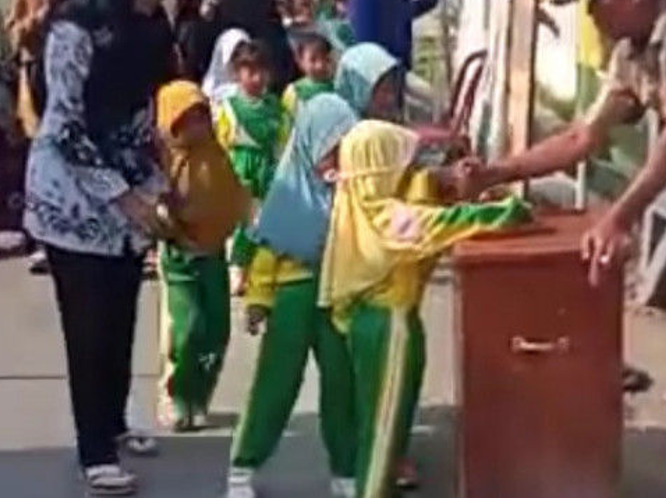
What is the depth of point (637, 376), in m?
8.156
